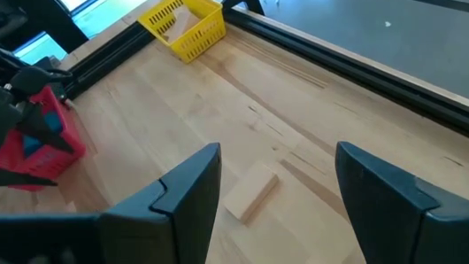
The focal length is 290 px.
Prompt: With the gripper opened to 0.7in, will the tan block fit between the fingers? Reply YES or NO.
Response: NO

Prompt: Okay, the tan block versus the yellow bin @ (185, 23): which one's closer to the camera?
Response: the tan block

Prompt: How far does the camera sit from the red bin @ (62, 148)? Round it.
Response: about 16in

